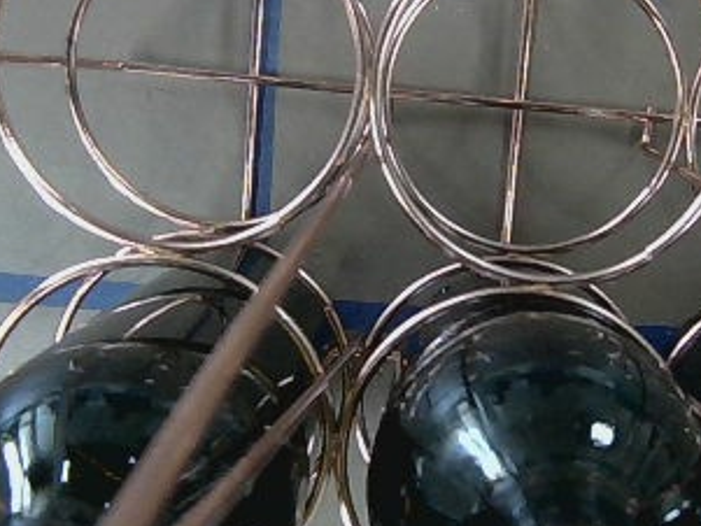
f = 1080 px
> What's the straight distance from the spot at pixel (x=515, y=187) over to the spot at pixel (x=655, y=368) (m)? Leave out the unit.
0.153
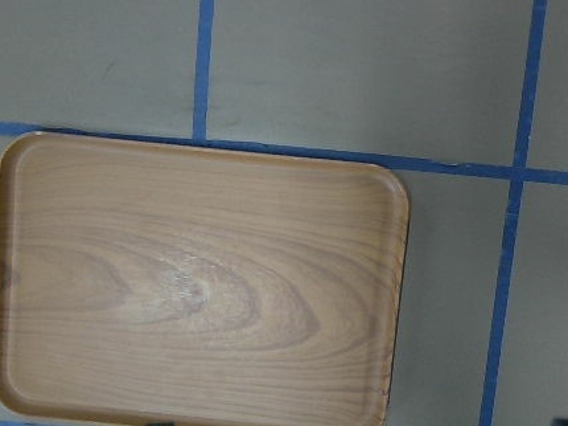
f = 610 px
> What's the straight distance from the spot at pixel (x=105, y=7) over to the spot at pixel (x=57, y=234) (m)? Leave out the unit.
0.176
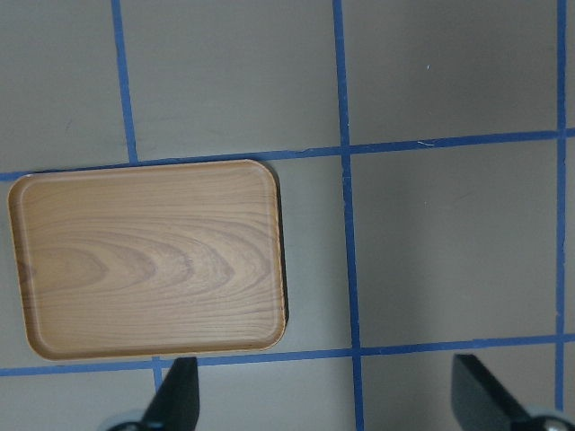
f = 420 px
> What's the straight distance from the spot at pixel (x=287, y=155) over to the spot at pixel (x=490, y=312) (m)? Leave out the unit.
0.303
